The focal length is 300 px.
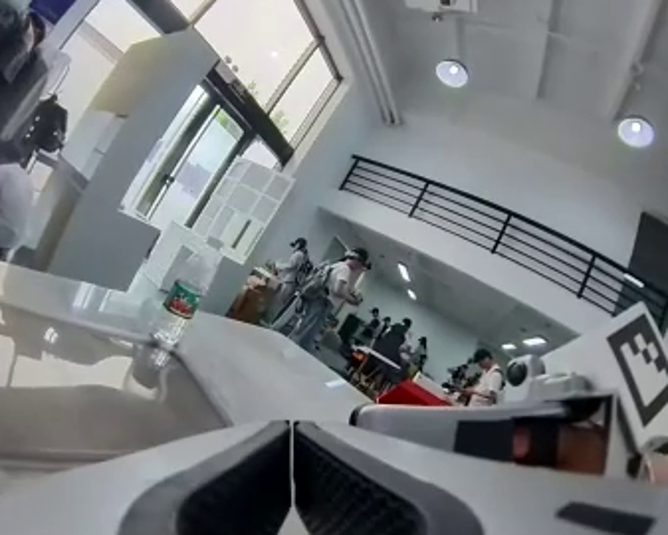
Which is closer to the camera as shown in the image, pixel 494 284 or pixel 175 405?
pixel 175 405

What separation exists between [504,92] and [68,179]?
6687 millimetres

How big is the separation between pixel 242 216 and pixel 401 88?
186.04 inches

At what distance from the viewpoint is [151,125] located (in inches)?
56.75

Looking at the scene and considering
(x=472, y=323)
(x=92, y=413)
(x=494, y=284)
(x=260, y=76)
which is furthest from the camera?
(x=472, y=323)

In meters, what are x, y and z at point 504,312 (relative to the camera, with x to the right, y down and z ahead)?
(3.393, 0.866, 5.618)

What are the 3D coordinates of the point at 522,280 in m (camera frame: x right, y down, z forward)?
(2.854, 0.186, 4.241)

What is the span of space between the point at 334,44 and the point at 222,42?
6.752ft

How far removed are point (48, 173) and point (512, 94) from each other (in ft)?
23.124

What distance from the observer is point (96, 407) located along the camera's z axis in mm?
255

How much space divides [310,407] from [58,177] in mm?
2256

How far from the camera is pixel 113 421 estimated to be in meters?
0.258

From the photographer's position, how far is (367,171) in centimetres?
578.4

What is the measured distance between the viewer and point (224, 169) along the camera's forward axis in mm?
3897

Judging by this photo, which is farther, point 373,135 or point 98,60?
point 373,135

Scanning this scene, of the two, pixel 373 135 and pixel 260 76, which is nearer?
pixel 260 76

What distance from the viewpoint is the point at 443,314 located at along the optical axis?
7044 millimetres

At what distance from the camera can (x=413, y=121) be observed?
578.5 cm

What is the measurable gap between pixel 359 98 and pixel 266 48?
2.220m

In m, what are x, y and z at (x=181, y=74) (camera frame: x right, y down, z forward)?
(-0.873, -1.171, 1.448)

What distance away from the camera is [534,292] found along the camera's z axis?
13.592ft

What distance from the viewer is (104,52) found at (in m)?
2.076

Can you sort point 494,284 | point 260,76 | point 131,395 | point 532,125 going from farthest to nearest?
point 532,125 → point 494,284 → point 260,76 → point 131,395
